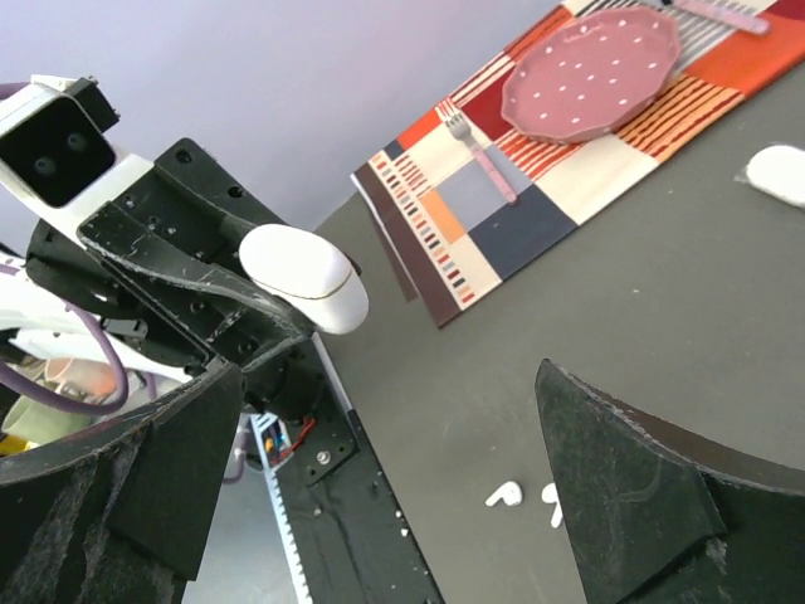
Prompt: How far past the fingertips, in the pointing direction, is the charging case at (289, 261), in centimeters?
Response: The charging case at (289, 261) is 5 centimeters ahead.

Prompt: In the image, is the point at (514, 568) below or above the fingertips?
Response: The point at (514, 568) appears below the fingertips in the image.

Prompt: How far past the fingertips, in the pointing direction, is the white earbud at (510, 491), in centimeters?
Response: The white earbud at (510, 491) is 6 centimeters ahead.

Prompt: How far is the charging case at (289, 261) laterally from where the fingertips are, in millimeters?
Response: Looks like 37 millimeters left.

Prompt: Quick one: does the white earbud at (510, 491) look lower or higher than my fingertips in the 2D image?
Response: The white earbud at (510, 491) is lower in the 2D image.

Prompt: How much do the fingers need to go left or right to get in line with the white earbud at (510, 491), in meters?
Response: 0.09 meters right, roughly.

